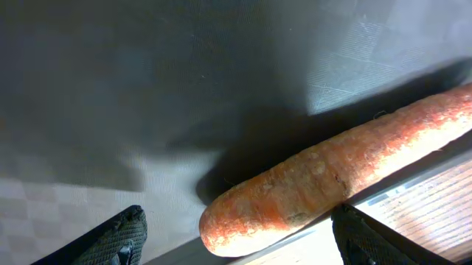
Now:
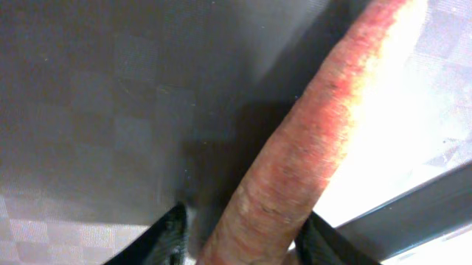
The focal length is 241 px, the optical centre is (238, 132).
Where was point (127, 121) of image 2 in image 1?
[129, 54]
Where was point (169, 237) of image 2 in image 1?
on the gripper
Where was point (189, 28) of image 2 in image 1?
out of view
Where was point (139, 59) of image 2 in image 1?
out of view
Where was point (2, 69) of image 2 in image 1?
out of view
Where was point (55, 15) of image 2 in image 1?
out of view
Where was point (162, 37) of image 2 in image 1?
out of view
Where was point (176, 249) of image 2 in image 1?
on the gripper
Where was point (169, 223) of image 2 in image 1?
on the gripper
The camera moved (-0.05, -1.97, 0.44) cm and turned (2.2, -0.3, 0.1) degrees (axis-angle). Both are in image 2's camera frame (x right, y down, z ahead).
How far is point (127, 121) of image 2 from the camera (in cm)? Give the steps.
Same point in image 1: (129, 54)
Lens distortion: small
With the camera's turn undone = (129, 54) rotated by (-2.2, 0.3, -0.1) degrees = (132, 64)
Parallax in y = 64 - 121 = -57 px
Pixels from centre = 64 - 132 = -68 px
Depth = (focal length · move down - pixels from centre · move ahead) / parallax = (241 · (-1.97) - (-68) · 0.44) / (-57) = (-474.77 - (-29.92)) / (-57) = -444.85 / (-57) = 7.8 cm
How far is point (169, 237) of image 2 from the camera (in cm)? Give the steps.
Same point in image 1: it moves with the camera, so can't triangulate
Estimated depth ≈ 7.3 cm
